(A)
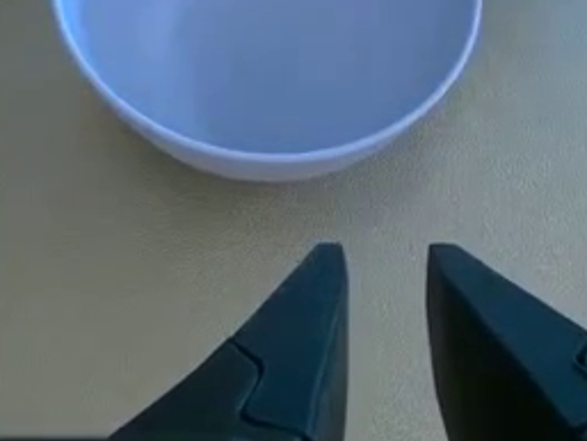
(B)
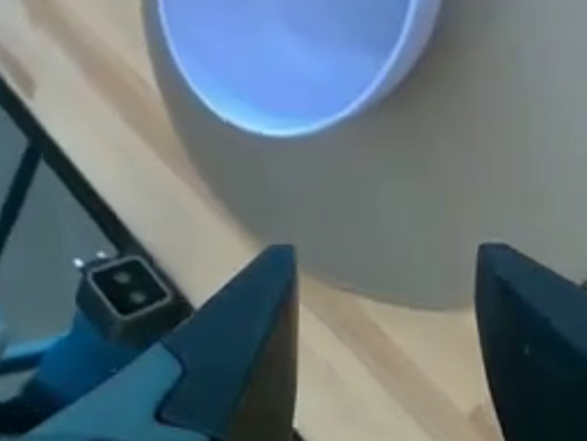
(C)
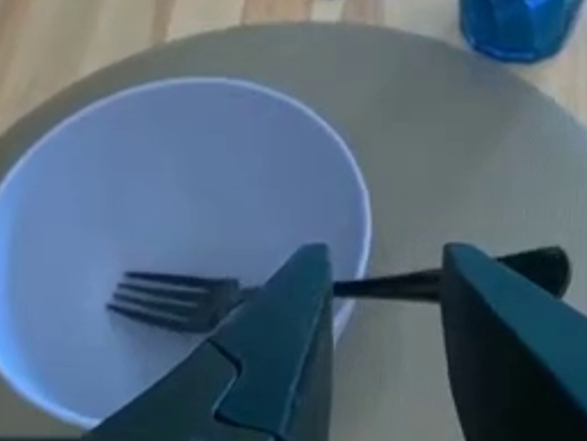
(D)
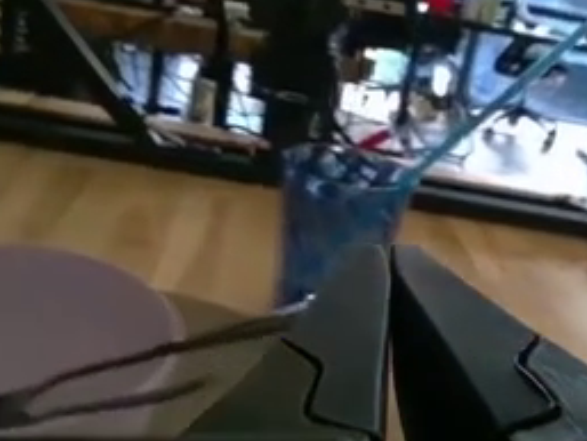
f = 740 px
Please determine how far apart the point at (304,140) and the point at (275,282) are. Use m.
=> 0.221 m
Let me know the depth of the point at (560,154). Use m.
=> 4.408 m
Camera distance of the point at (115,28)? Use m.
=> 1.692 m
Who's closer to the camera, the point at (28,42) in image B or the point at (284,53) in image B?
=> the point at (284,53) in image B
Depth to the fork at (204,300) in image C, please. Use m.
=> 0.316 m
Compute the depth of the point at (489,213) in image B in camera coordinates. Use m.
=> 0.362 m
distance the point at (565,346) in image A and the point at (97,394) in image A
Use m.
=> 0.230 m
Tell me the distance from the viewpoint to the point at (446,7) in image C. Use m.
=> 0.431 m
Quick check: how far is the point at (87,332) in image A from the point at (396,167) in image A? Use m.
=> 0.138 m
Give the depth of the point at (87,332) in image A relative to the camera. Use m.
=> 0.282 m
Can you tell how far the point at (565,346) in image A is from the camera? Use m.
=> 0.073 m
